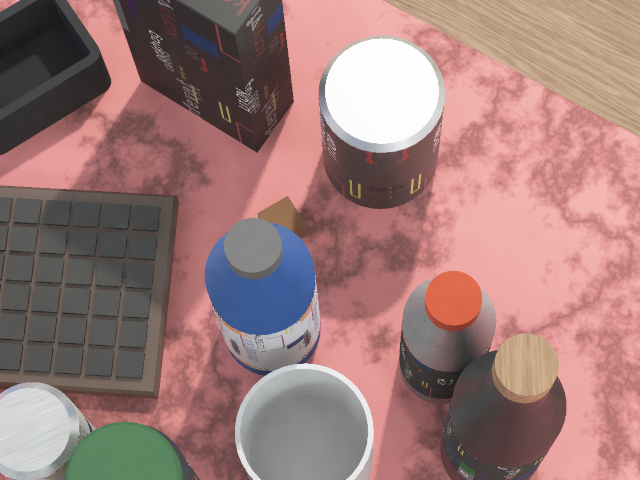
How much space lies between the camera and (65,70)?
0.98 m

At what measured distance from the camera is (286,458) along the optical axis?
3.107ft

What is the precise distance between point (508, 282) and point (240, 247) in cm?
23.7

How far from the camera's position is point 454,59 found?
102.8 cm

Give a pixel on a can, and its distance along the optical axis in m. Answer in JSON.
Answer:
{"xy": [381, 120], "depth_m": 0.898}

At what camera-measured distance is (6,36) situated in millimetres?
1014

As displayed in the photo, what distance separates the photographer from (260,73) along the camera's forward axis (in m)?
0.92

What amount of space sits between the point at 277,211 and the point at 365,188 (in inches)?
2.31

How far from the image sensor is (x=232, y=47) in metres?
0.86

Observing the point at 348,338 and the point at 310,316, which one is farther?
the point at 348,338

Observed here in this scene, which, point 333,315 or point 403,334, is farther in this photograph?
point 333,315

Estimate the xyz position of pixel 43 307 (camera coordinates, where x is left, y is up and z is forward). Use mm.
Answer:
(172, -42, 967)

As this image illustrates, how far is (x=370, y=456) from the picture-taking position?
2.909 feet

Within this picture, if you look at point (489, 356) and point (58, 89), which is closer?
point (489, 356)

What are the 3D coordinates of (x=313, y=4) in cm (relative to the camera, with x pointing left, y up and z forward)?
(0.4, 15.8, 104.3)

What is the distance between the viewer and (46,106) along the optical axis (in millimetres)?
995

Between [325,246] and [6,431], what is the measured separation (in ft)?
0.84

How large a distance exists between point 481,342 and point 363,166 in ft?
0.45
